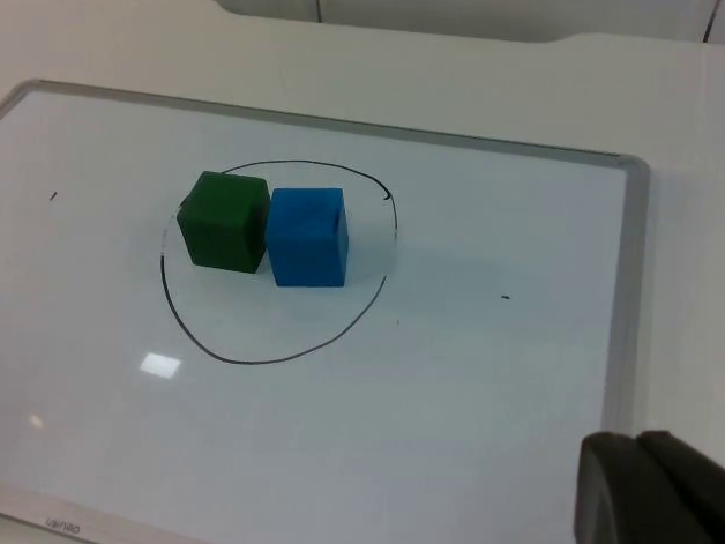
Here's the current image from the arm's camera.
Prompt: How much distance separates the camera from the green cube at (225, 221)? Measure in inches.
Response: 18.8 inches

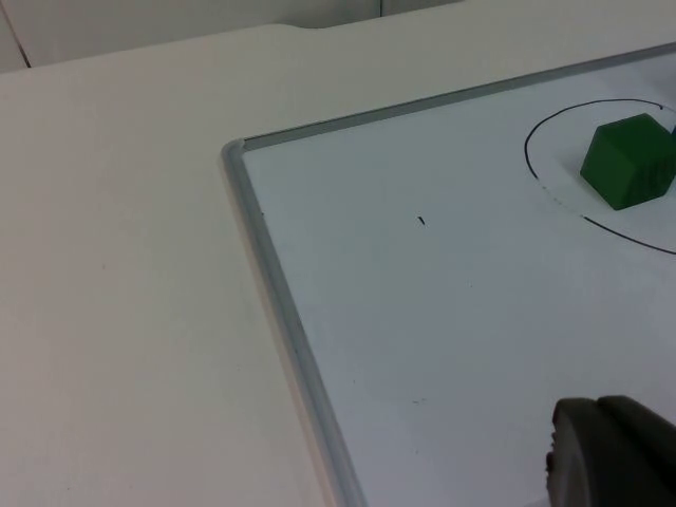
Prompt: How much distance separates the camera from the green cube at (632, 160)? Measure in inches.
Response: 19.2 inches

